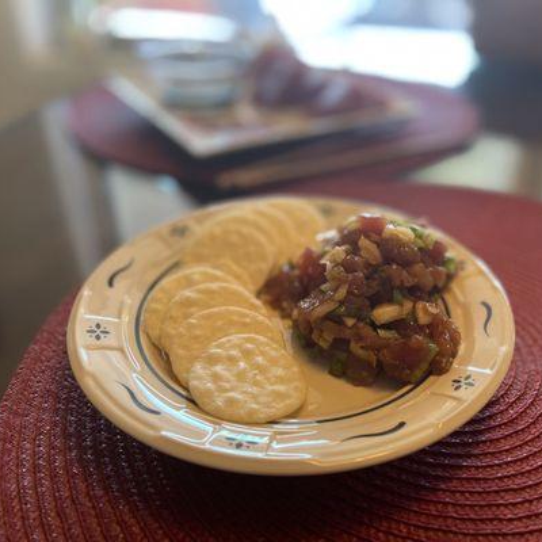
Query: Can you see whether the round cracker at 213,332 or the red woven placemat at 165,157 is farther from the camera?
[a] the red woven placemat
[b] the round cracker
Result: a
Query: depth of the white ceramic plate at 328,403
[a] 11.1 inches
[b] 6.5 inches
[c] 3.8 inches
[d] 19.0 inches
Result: d
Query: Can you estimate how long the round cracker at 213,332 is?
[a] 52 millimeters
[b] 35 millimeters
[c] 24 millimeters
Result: a
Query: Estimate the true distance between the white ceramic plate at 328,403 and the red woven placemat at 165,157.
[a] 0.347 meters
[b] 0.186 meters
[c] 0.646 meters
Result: a
